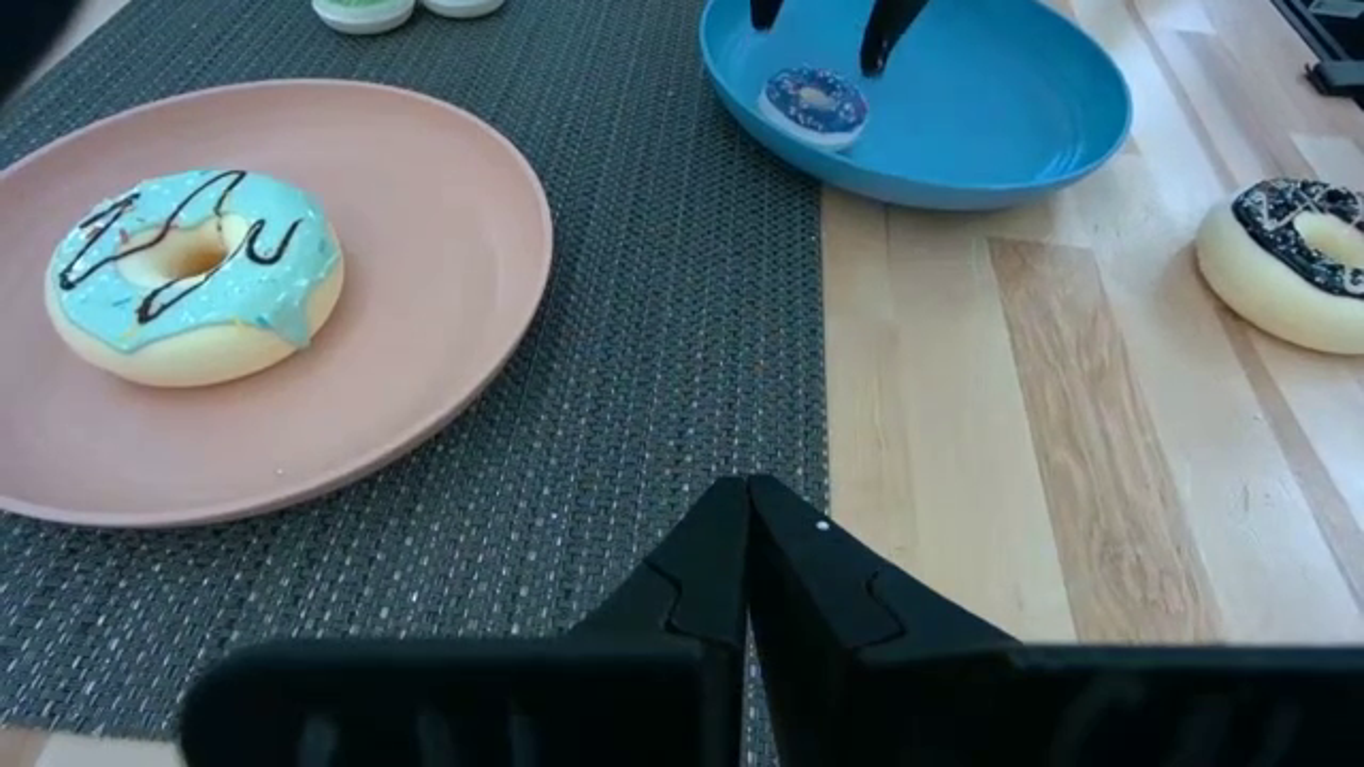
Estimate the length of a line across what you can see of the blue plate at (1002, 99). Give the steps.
Physical size: about 17.5 cm
Edges: (725, 104), (1130, 104)
Apparent size = 1130 - 725 = 405 px
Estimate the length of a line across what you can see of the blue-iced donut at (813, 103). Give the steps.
Physical size: about 4.5 cm
Edges: (765, 85), (864, 125)
Apparent size = sqrt((864 - 765)^2 + (125 - 85)^2) = 107 px
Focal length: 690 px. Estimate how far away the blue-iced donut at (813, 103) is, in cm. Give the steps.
Distance from the camera = focal length * physical size / apparent size = 690 * 4.5 / 107 = 29.0 cm
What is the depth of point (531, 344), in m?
0.230
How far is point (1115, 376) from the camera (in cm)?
24.2
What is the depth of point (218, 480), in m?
0.186
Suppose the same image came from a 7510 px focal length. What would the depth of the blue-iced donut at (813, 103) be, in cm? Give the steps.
Distance from the camera = focal length * physical size / apparent size = 7510 * 4.5 / 107 = 315.8 cm
